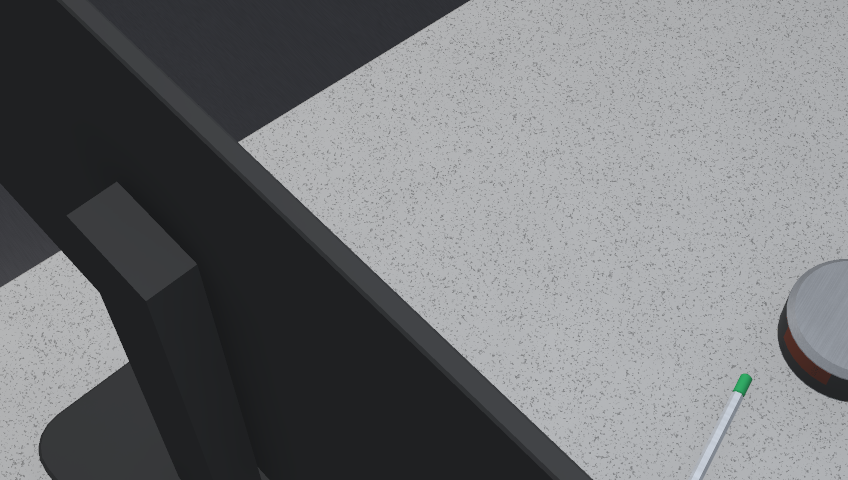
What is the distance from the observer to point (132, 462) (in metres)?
0.770

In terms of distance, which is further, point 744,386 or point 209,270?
point 744,386

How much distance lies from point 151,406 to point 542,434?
0.358 m

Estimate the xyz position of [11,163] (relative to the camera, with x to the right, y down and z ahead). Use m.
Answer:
(-0.228, -0.042, 0.730)

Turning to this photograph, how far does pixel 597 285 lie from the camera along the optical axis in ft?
2.764

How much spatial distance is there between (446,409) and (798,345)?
1.453ft

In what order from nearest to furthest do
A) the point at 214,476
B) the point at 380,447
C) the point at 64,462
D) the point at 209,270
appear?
the point at 380,447 → the point at 209,270 → the point at 214,476 → the point at 64,462

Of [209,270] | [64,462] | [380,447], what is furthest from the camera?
[64,462]

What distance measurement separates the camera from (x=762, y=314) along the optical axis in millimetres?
829

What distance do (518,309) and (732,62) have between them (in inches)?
10.12

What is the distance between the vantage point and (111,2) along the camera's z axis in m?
1.996

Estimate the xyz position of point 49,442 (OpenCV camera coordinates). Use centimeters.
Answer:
(-22.0, 11.9, 77.8)

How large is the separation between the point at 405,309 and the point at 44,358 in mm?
492

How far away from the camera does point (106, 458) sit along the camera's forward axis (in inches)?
30.37

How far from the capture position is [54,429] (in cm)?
78.2

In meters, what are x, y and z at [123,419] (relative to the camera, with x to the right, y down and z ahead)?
(-0.178, 0.106, 0.785)

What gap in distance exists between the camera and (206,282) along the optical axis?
1.764 feet

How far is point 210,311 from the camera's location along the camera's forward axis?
0.555 meters

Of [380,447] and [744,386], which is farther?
[744,386]

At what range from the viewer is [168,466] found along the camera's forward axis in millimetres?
768

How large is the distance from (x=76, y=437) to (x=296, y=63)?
1206 mm

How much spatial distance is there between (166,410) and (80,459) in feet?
0.502
